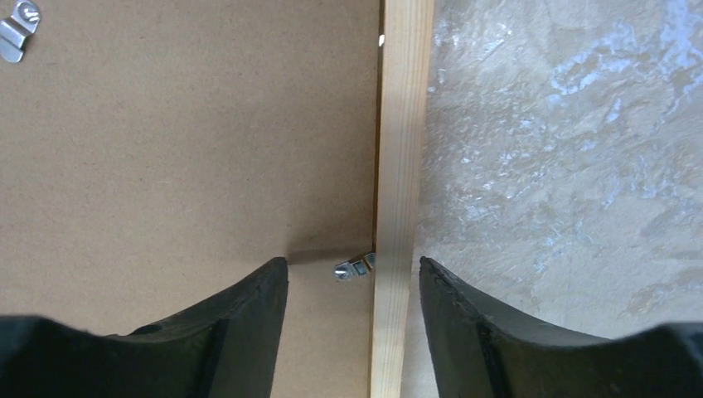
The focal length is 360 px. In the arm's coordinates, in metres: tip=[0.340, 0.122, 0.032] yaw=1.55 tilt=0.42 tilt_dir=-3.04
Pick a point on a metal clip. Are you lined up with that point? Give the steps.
Metal clip: at (357, 267)
Where the gripper would land: (355, 254)
Offset right in the picture ≈ 0.001 m
Offset up in the picture ≈ -0.006 m
Picture right, in the arm's axes = (cos(yaw), sin(yaw)) = (cos(1.55), sin(1.55)) = (0.021, 1.000)
Picture up, in the arm's axes = (-sin(yaw), cos(yaw)) = (-1.000, 0.021)
Move = offset right · picture right + offset up · picture up = 0.001 · (0.021, 1.000) + (-0.006) · (-1.000, 0.021) = (0.006, 0.001) m
New position = tip + move = (0.340, 0.122) + (0.006, 0.001) = (0.346, 0.123) m
Length of the move = √(0.006² + 0.001²) = 0.006 m
Lined up (within 0.02 m)? 0.006 < 0.02, so yes
